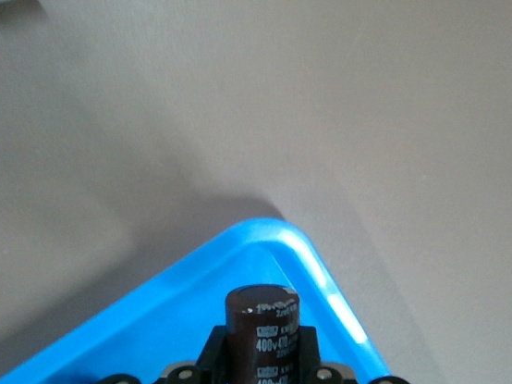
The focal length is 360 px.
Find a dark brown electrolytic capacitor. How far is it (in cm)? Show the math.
Pixel: (261, 312)
Endpoints: (230, 353), (298, 352)
Span in pixels = √((298 - 230)² + (353 - 352)²) = 68 px
Real span ≈ 2.6 cm
Depth = focal length × real span / span in pixels = 360 × 2.6 / 68 = 13.8 cm
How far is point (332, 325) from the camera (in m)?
0.24
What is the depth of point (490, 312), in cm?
30.2
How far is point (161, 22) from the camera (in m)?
0.20
